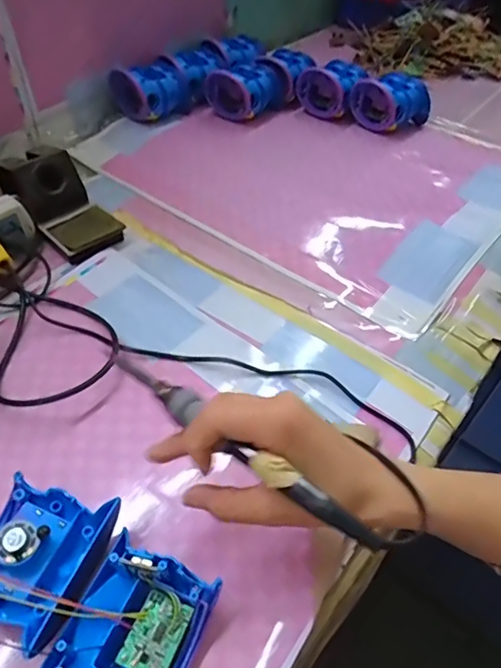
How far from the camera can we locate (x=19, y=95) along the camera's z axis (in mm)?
644

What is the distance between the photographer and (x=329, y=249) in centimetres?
57.0

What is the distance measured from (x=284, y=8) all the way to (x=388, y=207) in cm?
62.4

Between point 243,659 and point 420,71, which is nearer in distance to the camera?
point 243,659

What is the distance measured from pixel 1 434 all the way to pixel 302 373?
0.26 metres

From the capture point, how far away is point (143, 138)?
2.341 feet

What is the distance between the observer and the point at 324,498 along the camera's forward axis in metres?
0.26

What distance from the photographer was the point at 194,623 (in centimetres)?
30.4

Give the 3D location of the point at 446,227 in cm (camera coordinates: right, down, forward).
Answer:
(22.6, -12.3, 58.7)

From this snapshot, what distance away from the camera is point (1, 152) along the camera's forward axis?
0.66 m

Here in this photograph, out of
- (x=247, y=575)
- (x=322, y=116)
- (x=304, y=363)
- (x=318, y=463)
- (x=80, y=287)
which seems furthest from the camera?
(x=322, y=116)

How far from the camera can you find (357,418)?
42.4cm

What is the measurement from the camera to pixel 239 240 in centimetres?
59.2

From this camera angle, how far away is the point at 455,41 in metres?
0.91

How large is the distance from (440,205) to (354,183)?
4.27 inches

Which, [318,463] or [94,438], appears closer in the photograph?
[318,463]

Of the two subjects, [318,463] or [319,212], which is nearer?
[318,463]

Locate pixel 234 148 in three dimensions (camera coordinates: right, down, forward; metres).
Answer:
(-0.023, -0.261, 0.713)

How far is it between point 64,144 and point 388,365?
0.55 m

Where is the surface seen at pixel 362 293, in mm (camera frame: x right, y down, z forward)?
(118, -43, 533)

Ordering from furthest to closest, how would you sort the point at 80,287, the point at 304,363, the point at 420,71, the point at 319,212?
the point at 420,71, the point at 319,212, the point at 80,287, the point at 304,363

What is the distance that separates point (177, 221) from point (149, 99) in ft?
0.73

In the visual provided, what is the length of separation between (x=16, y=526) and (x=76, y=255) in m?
0.31
